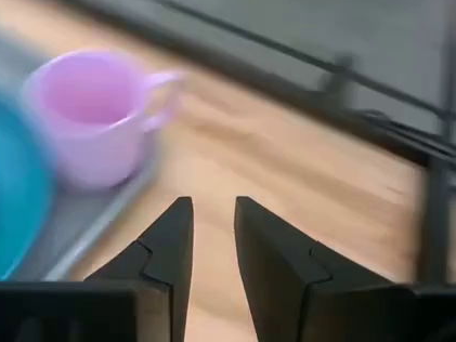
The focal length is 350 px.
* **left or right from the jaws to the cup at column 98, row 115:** left
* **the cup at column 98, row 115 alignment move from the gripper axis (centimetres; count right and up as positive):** [-8.4, -2.6]
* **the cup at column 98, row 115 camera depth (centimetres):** 31.6
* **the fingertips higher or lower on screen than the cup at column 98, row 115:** lower
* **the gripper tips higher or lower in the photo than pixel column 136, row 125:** lower
